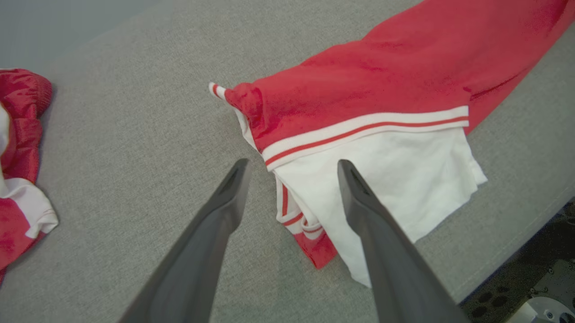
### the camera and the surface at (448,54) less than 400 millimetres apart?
Yes

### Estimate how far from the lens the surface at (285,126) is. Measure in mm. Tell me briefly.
The distance between the lens and the surface at (285,126) is 168 millimetres.

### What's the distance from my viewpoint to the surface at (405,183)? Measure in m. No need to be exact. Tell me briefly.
The surface at (405,183) lies at roughly 0.16 metres from the camera.

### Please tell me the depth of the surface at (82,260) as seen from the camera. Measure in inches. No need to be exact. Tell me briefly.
The distance between the lens and the surface at (82,260) is 7 inches.

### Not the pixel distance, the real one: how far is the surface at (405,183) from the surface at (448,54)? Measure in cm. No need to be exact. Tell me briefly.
As the crow flies, the surface at (405,183) to the surface at (448,54) is 12 centimetres.

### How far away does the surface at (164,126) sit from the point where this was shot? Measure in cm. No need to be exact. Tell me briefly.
The surface at (164,126) has a depth from the camera of 21 centimetres.

